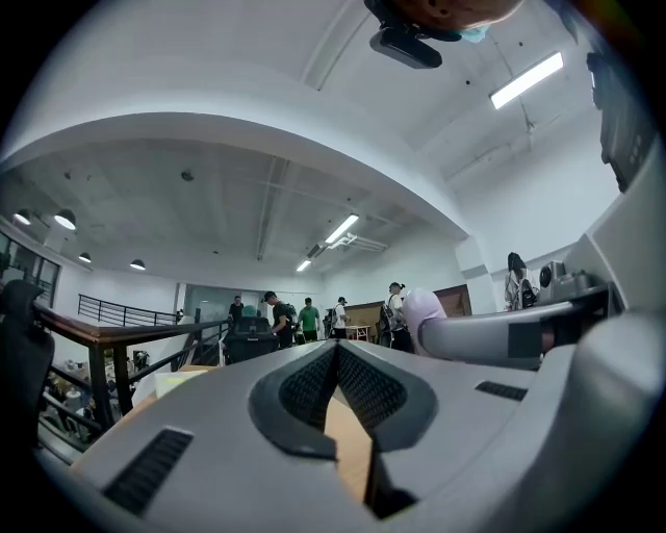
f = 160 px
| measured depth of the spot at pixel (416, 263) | 3.14 m |
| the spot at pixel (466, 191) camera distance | 2.14 m |
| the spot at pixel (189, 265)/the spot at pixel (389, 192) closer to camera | the spot at pixel (389, 192) |
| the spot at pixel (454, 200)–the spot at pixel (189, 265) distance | 7.49 m |
